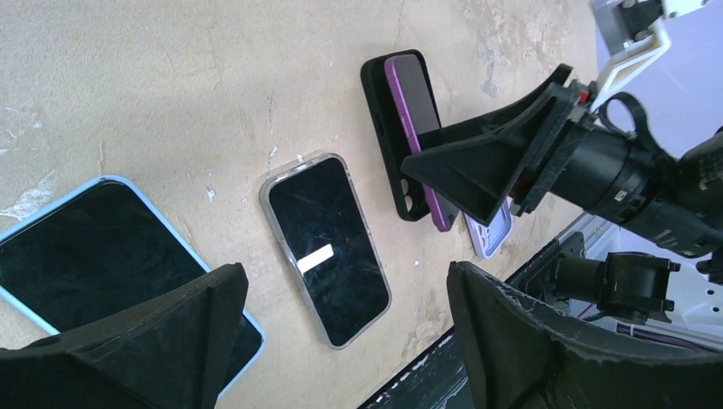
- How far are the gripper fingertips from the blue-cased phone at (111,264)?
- 13.8 centimetres
